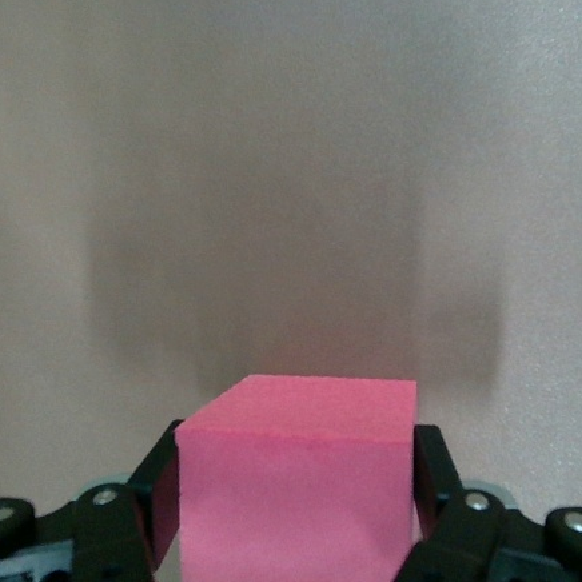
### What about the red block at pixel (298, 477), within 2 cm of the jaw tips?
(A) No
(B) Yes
A

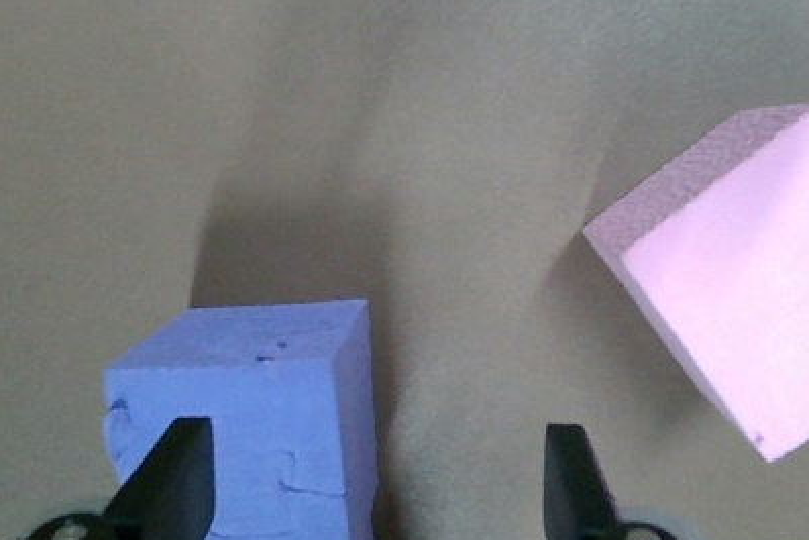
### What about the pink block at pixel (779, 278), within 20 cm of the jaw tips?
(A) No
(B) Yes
B

